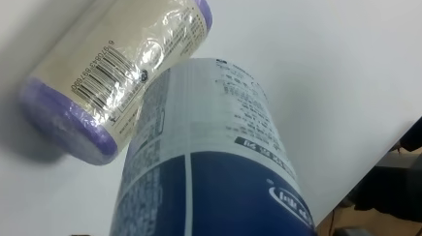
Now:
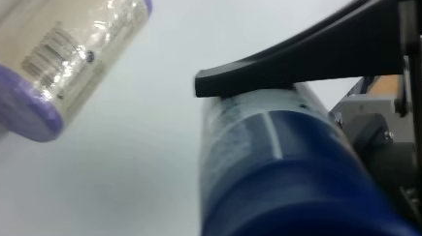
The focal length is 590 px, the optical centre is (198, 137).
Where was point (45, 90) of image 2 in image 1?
[96, 113]
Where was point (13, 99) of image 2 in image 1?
[63, 123]
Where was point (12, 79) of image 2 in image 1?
[62, 104]
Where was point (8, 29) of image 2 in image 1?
[60, 51]
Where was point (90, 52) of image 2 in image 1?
[144, 71]
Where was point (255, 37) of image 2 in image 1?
[331, 44]
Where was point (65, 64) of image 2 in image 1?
[117, 85]
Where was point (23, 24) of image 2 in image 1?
[75, 45]
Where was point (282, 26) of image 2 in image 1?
[362, 31]
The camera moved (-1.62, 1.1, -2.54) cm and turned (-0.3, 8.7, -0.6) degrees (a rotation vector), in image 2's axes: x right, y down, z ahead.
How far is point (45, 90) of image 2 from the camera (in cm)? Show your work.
Match in image 1: (96, 113)
Lens distortion: small
With the camera's turn undone = (96, 113) rotated by (0.3, -8.7, 0.6) degrees = (1, 107)
Disparity in x = 1 - 45 = -44 px
Pixels from centre = 1 - 198 = -197 px
Depth = (focal length * move right - pixels from centre * move ahead) / disparity = (590 * (-1.62) - (-197) * (-2.54)) / (-44) = (-955.8 - 500.38) / (-44) = -1456.18 / (-44) = 33.1 cm
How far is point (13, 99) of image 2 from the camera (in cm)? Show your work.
Match in image 1: (63, 123)
Lens distortion: small
With the camera's turn undone = (63, 123) rotated by (0.3, -8.7, 0.6) degrees = (-35, 117)
Disparity in x = -35 - 13 = -48 px
Pixels from centre = -35 - 198 = -233 px
Depth = (focal length * move right - pixels from centre * move ahead) / disparity = (590 * (-1.62) - (-233) * (-2.54)) / (-48) = (-955.8 - 591.82) / (-48) = -1547.62 / (-48) = 32.2 cm
